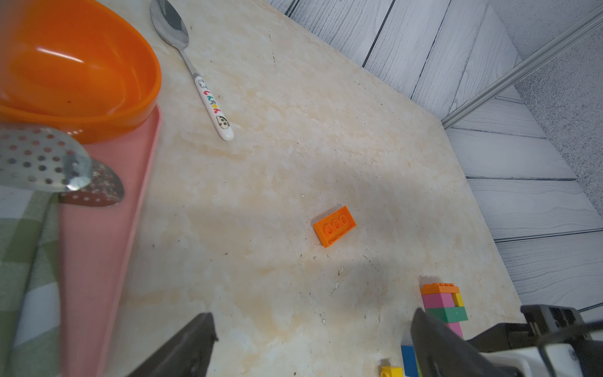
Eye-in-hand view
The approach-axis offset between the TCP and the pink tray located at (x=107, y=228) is 7.0 cm.
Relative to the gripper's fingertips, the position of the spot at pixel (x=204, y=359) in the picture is lower.
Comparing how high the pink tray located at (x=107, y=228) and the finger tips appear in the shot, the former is higher.
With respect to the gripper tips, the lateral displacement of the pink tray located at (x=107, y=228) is 15.1 cm left.
